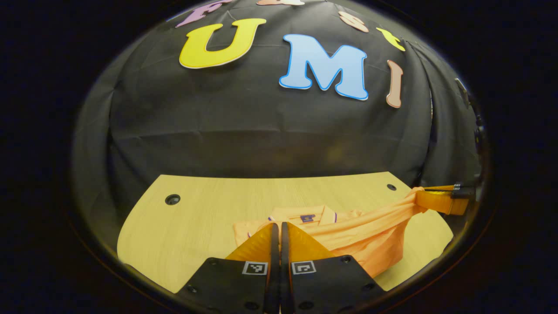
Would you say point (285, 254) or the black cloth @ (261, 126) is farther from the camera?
the black cloth @ (261, 126)
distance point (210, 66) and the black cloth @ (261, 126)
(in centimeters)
approx. 35.3 cm
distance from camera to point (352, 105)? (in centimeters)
approx. 48.5 cm
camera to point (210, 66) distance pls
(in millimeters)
approx. 366 mm
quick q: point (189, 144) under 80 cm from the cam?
yep
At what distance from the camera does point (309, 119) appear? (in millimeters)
approx. 502 mm
